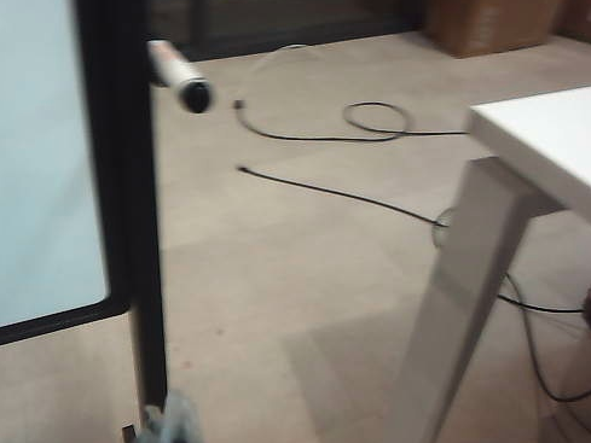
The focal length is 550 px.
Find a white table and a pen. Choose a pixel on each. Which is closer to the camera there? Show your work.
White table: pixel (548, 132), depth ~ 42.3 cm
Pen: pixel (175, 74), depth ~ 26.5 cm
Comparison: 26.5 < 42.3
Answer: pen
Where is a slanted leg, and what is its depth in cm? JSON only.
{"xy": [451, 326], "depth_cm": 54.3}
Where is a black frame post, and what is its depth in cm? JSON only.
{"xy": [126, 168], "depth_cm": 31.6}
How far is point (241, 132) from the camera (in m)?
1.968
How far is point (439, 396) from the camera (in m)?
0.590
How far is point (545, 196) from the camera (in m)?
0.433
